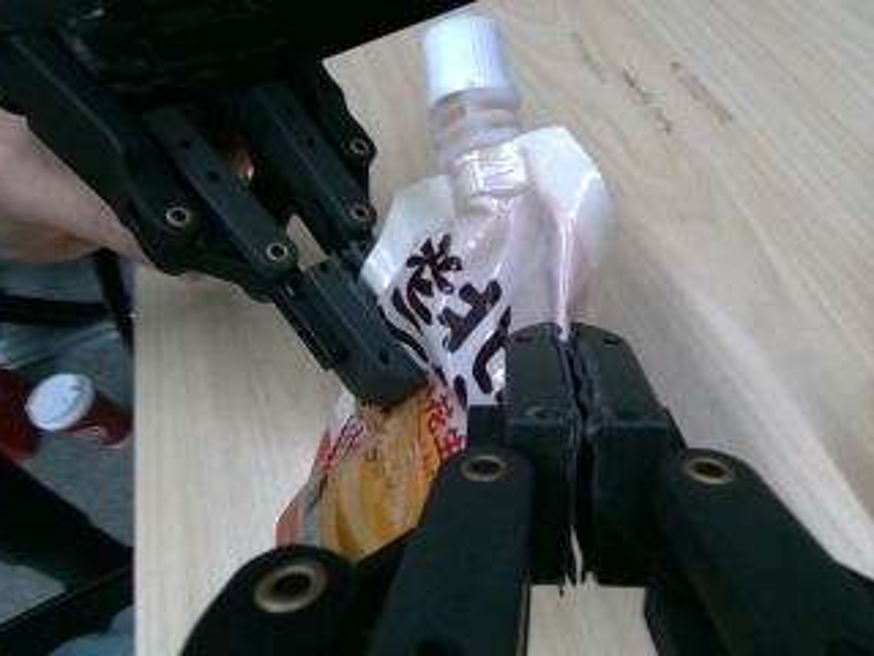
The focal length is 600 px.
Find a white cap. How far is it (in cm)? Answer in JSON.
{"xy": [460, 42], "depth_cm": 12.1}
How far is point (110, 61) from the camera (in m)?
0.137
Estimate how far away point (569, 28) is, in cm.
32.7
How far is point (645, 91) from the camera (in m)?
0.291
